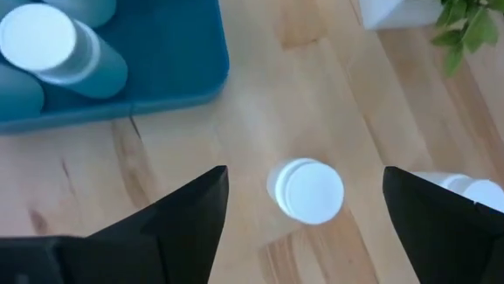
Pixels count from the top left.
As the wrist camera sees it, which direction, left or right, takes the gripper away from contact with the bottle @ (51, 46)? right
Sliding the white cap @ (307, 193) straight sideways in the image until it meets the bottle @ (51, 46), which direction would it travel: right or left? left
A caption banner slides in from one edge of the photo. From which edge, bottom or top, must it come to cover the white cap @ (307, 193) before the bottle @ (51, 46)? bottom
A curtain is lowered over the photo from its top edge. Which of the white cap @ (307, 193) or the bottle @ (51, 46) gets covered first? the bottle
